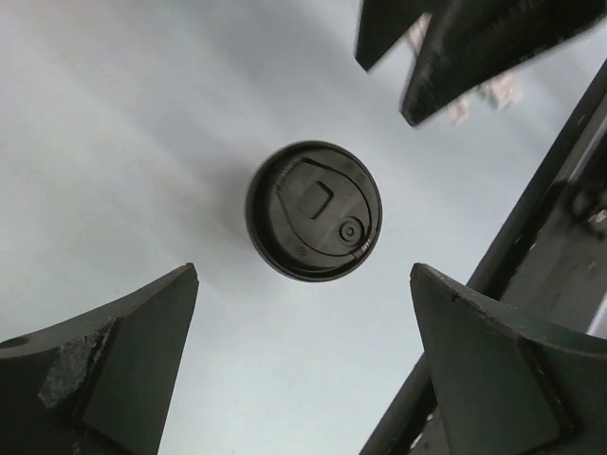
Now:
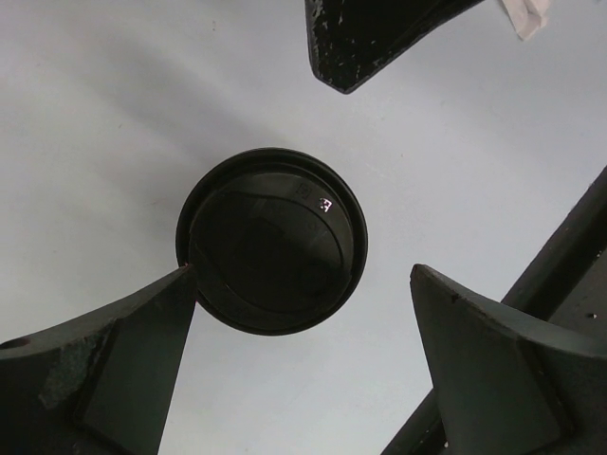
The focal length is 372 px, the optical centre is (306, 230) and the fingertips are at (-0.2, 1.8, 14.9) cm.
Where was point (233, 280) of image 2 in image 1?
[295, 225]
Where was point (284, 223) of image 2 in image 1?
[334, 188]
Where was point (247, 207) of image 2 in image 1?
[311, 171]
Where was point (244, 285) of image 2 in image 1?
[302, 230]
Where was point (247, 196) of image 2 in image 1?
[311, 164]
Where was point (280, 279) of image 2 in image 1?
[328, 228]
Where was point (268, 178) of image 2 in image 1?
[327, 156]
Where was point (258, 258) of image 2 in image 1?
[315, 211]
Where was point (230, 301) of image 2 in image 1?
[291, 242]
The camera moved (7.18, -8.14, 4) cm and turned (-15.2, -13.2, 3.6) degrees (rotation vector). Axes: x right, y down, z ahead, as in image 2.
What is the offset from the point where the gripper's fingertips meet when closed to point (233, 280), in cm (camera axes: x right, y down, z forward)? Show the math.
Same point in image 1: (295, 225)
Lens distortion: small
Without the rotation = (295, 225) rotated by (15.2, 13.2, -3.6) degrees = (380, 120)
Disparity in y = 120 − 280 = -160 px
Pixels from centre = 120 − 230 = -110 px
Depth = (focal length × move down − pixels from centre × move ahead) ÷ disparity = (372 × (-8.14) − (-110) × 4) ÷ (-160) = (-3028.08 − (-440)) ÷ (-160) = -2588.08 ÷ (-160) = 16.2 cm
Right of the camera = (x − centre x) × depth ÷ focal length = (233 − 306) × 16.2 ÷ 372 = -3.2 cm
Down from the camera = (y − centre y) × depth ÷ focal length = (280 − 230) × 16.2 ÷ 372 = 2.2 cm
Offset = (right, down, depth) − fingertips = (-3.2, 2.2, 16.2) − (-0.2, 1.8, 14.9) = (-3.0, 0.4, 1.3) cm
If I closed now, would that point be between the fingertips? maybe
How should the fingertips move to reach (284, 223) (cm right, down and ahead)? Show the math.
Same point in image 1: (334, 188)
Lens distortion: small
Without the rotation = (334, 188) rotated by (15.2, 13.2, -3.6) degrees = (423, 73)
Disparity in y = 73 − 223 = -150 px
Pixels from centre = 73 − 230 = -157 px
Depth = (focal length × move down − pixels from centre × move ahead) ÷ disparity = (372 × (-8.14) − (-157) × 4) ÷ (-150) = (-3028.08 − (-628)) ÷ (-150) = -2400.08 ÷ (-150) = 16.0 cm
Right of the camera = (x − centre x) × depth ÷ focal length = (284 − 306) × 16.0 ÷ 372 = -0.9 cm
Down from the camera = (y − centre y) × depth ÷ focal length = (223 − 230) × 16.0 ÷ 372 = -0.3 cm
Offset = (right, down, depth) − fingertips = (-0.9, -0.3, 16.0) − (-0.2, 1.8, 14.9) = (-0.7, -2.1, 1.1) cm
If I closed now, would that point be between the fingertips? no
